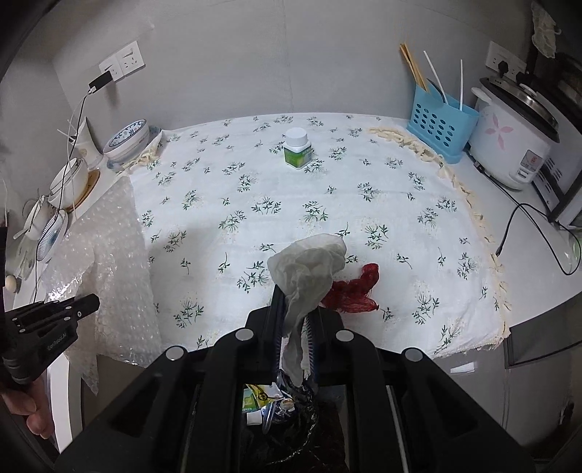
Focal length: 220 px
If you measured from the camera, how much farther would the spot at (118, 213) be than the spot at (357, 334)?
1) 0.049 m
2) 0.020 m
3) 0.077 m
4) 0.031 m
3)
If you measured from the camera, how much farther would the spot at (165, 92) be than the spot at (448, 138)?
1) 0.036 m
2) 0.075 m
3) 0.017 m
2)
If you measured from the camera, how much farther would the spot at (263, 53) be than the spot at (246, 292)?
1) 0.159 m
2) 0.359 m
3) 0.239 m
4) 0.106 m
4)
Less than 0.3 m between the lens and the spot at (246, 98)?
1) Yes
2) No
2)
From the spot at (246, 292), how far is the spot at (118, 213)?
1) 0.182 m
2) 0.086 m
1)
